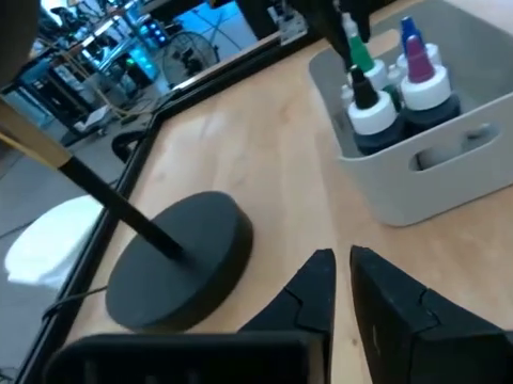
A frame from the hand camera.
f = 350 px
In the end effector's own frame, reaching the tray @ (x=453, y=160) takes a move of 82 millimeters to the right, 2 millimeters up and 116 millimeters forward.
